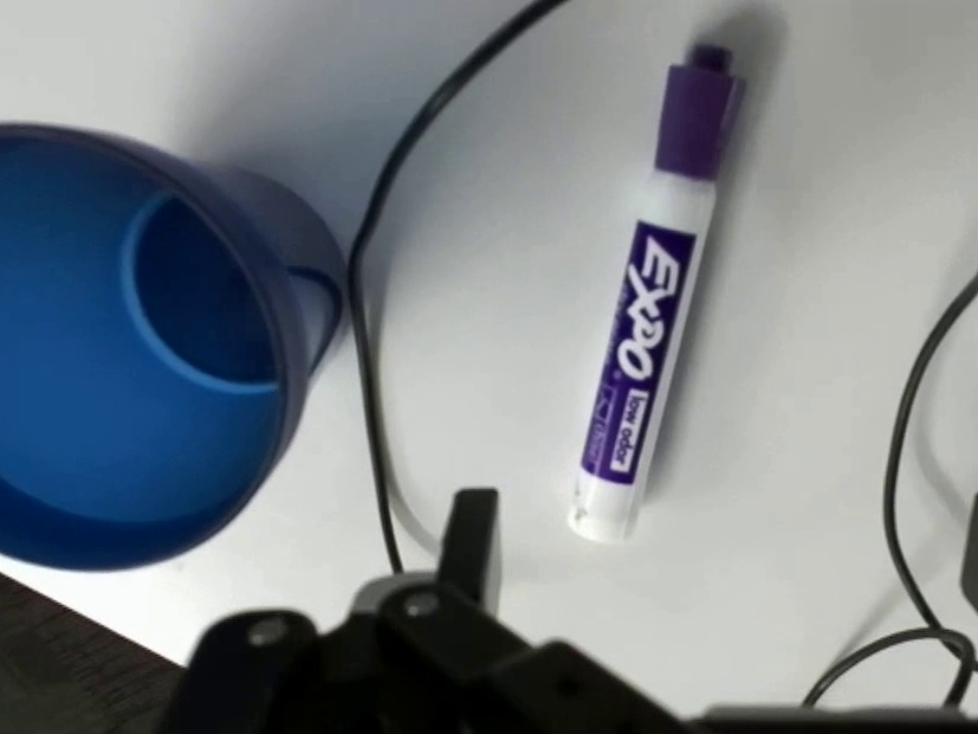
longest dimension the marker
Use centimetres.
It's 12.4 centimeters long.

Is the width of the marker above 4 centimeters? Yes or no?
No.

